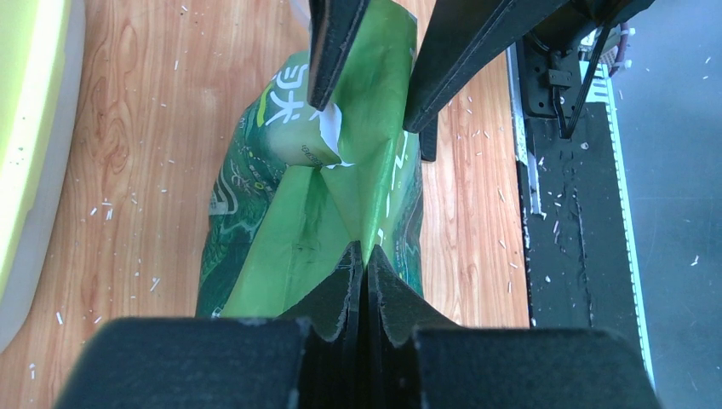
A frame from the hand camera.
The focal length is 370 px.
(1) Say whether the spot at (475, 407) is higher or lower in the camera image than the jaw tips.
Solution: Lower.
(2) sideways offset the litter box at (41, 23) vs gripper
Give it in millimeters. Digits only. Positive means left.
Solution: +190
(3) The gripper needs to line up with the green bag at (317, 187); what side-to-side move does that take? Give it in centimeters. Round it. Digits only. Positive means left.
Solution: +2
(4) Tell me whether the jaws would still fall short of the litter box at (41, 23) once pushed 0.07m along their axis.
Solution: Yep.
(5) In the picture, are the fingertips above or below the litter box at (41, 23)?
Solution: Below.
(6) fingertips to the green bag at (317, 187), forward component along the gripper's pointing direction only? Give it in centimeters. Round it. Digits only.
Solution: 3
